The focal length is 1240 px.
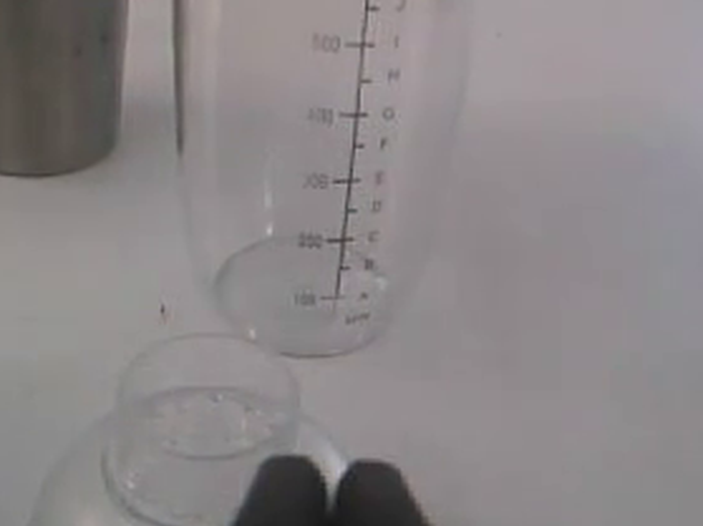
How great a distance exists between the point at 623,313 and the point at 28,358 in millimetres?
195

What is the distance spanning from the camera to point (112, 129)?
18.55 inches

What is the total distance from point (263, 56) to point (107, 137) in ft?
0.571

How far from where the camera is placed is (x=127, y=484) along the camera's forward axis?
11.46 inches

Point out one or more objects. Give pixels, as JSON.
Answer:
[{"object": "clear measuring cup", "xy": [331, 61]}]

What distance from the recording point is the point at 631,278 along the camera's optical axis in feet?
1.431

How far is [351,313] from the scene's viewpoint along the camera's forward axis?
15.04 inches

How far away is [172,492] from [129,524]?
16mm

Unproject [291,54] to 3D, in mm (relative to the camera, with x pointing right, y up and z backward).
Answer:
(-15, 52, -309)

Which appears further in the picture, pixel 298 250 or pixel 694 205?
pixel 694 205

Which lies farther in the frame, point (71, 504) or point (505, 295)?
point (505, 295)

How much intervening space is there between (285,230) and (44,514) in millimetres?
102

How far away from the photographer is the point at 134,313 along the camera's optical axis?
399 mm

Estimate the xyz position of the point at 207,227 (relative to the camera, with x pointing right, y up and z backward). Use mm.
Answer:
(-44, 11, -376)

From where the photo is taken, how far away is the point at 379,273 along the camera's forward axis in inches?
14.80

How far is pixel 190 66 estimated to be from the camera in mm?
332

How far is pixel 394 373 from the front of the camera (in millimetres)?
386
